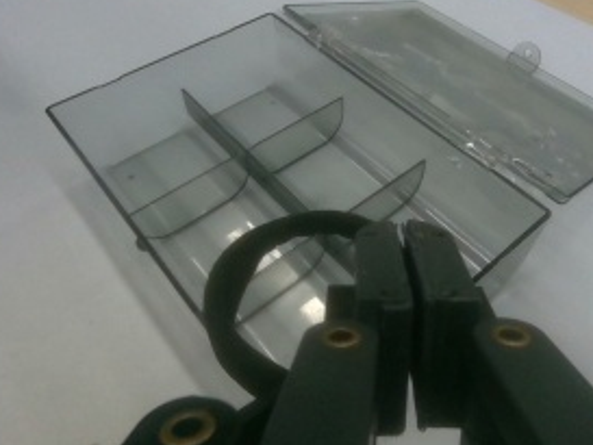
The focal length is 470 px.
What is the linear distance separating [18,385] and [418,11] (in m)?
0.316

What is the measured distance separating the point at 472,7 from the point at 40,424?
0.352m

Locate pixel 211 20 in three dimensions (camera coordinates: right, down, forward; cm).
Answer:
(-5.8, -14.2, 34.2)

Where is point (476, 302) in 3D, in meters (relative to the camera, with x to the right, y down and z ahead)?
(0.029, 0.013, 0.072)

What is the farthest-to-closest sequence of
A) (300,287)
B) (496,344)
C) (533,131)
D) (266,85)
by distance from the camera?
(266,85) > (533,131) > (300,287) > (496,344)

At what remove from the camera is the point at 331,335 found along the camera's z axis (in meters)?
0.072

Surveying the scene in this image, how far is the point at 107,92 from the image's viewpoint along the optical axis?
0.760ft

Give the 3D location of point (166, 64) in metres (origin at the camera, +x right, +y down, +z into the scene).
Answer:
(-0.062, -0.077, 0.241)

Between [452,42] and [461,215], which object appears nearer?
[461,215]

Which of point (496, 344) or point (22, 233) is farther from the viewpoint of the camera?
point (22, 233)

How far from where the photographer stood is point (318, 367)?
0.064m

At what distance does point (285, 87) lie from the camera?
28.7 cm

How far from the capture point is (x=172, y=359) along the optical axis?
7.70 inches

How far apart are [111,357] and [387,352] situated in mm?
156

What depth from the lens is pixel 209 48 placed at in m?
0.250

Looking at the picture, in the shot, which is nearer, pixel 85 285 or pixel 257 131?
pixel 85 285

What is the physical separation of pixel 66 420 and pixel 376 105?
0.186 metres

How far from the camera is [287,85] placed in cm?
28.7

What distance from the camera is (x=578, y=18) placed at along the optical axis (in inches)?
13.31

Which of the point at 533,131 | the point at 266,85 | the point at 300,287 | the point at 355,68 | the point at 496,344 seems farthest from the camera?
the point at 266,85

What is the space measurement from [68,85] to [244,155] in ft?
0.495

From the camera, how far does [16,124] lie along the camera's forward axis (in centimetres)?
29.0
